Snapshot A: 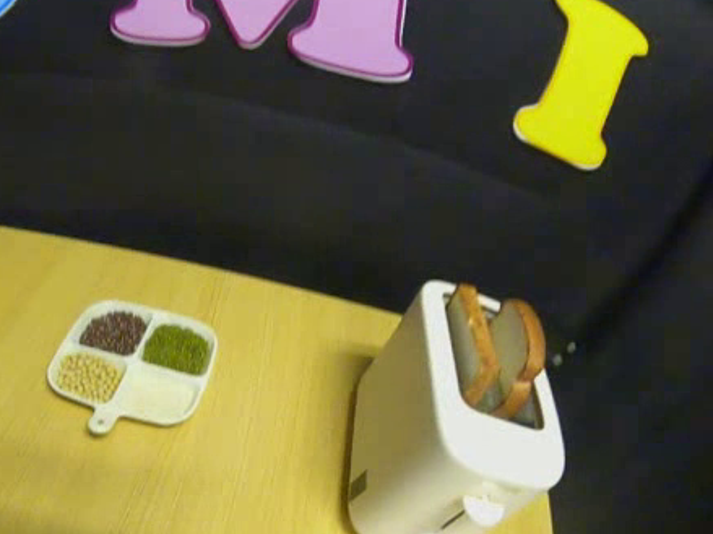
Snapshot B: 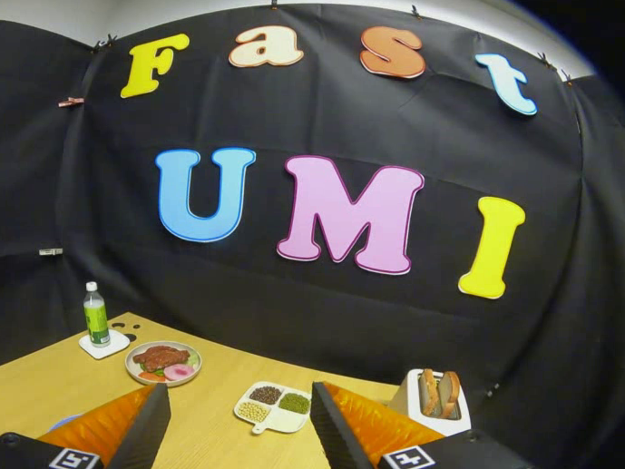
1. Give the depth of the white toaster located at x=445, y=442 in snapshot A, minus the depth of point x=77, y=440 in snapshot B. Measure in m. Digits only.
0.283
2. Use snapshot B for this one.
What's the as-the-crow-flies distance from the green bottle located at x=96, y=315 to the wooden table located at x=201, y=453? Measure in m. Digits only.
0.533
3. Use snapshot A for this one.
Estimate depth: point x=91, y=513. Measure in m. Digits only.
0.349
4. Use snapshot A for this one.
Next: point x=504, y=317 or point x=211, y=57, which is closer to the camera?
point x=504, y=317
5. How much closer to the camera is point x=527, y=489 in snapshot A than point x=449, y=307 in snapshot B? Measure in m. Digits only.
0.366
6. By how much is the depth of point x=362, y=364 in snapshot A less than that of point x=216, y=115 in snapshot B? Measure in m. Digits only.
0.106
